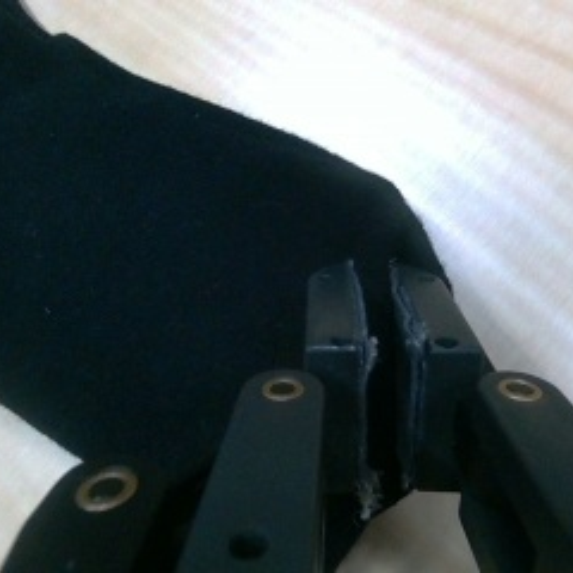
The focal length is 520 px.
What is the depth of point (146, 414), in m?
0.097
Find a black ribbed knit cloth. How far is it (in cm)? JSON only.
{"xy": [75, 228], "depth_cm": 11.7}
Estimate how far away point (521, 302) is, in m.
0.116
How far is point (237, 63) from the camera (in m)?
0.146
